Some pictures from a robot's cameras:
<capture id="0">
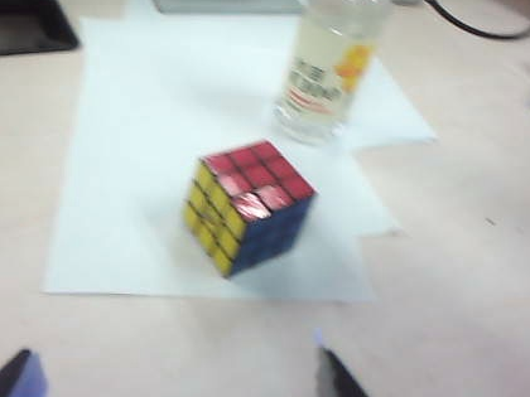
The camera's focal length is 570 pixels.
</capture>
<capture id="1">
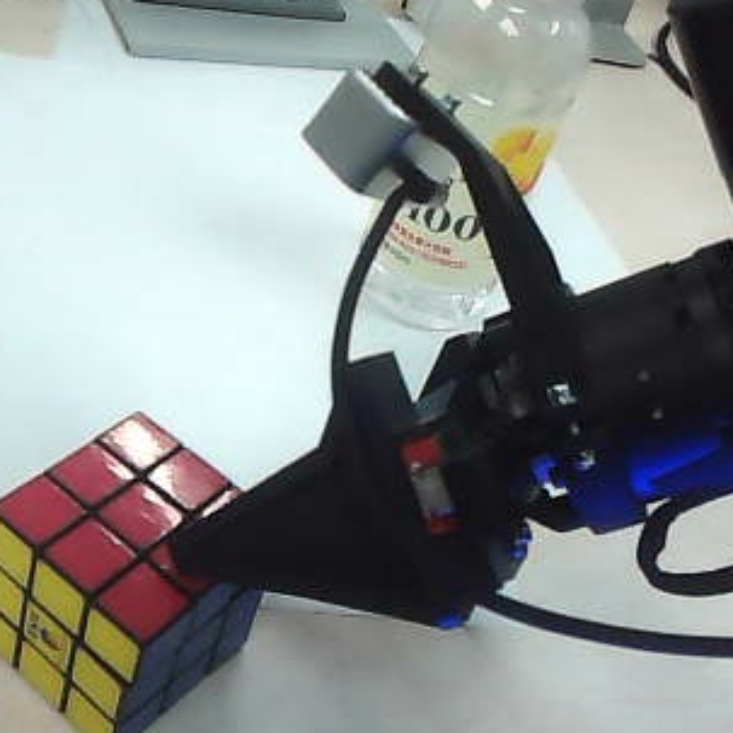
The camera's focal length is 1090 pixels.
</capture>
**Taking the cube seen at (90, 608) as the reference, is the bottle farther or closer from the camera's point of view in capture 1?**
farther

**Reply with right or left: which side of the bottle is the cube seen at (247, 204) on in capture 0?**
left

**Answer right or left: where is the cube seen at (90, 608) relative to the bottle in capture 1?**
left

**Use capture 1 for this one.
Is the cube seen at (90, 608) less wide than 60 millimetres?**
No.

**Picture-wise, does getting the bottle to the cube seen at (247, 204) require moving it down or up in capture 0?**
down

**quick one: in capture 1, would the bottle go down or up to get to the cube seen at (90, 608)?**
down

